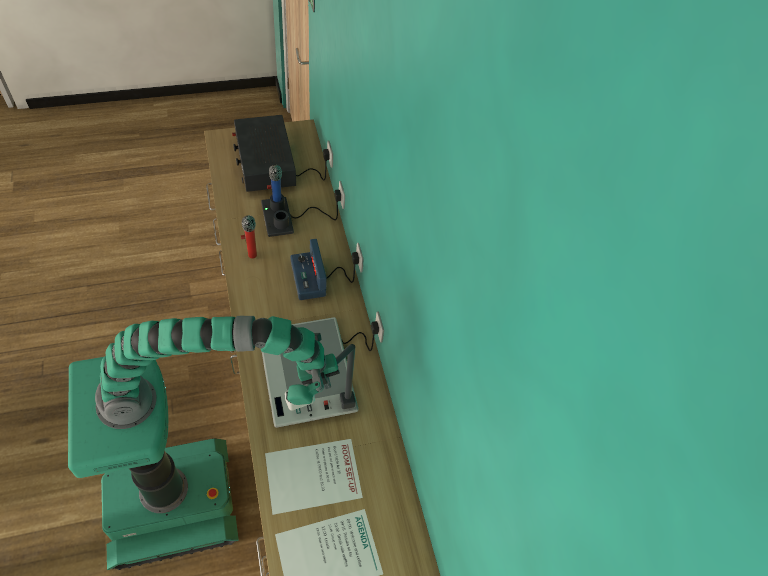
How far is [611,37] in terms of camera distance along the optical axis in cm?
80.7

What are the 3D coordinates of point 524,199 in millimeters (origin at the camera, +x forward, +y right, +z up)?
(1112, 229, 144)

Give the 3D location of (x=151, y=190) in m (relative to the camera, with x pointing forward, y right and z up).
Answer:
(4.107, -1.398, 0.586)

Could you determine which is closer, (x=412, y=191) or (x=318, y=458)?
(x=412, y=191)

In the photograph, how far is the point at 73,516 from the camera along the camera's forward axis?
2997mm

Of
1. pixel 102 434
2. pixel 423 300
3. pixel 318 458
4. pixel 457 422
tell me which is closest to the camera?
pixel 457 422

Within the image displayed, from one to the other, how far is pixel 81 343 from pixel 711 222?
3.383m

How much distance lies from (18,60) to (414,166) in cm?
351.1

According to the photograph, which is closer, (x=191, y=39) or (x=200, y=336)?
(x=200, y=336)

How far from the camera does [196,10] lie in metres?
4.163

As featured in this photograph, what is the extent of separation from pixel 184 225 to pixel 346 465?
7.143 ft

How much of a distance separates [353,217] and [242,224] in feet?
1.402

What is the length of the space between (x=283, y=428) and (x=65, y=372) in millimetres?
1590

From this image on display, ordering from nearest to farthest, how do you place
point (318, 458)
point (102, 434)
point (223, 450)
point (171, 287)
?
point (102, 434) → point (318, 458) → point (223, 450) → point (171, 287)

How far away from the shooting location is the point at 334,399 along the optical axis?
243.1 cm

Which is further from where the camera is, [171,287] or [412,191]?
[171,287]

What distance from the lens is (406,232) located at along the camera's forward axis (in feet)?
6.218

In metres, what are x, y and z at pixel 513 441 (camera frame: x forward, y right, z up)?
(1.334, 0.253, -0.300)

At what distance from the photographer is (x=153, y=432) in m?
2.138

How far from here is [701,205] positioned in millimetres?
699

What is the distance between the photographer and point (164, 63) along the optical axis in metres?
4.404

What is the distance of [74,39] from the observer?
4.123m

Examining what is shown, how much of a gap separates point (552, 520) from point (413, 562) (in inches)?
42.30
